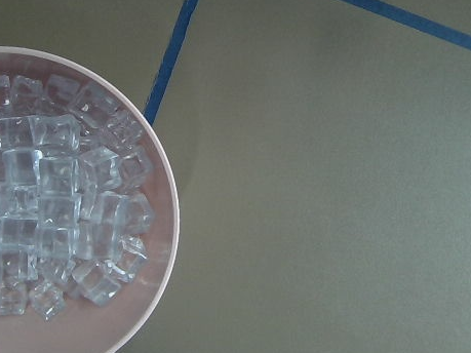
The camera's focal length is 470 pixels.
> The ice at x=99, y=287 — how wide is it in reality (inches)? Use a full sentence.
The width of the ice at x=99, y=287 is 1.2 inches.
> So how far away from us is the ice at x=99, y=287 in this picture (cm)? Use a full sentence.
The ice at x=99, y=287 is at a depth of 32.7 centimeters.
